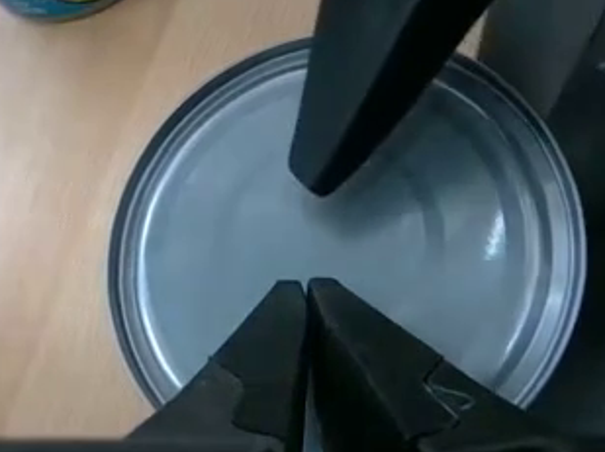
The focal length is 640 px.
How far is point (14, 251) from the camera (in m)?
0.175
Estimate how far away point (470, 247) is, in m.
0.115
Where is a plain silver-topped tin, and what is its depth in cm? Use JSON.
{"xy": [447, 231], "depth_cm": 11.7}
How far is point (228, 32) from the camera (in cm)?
17.8
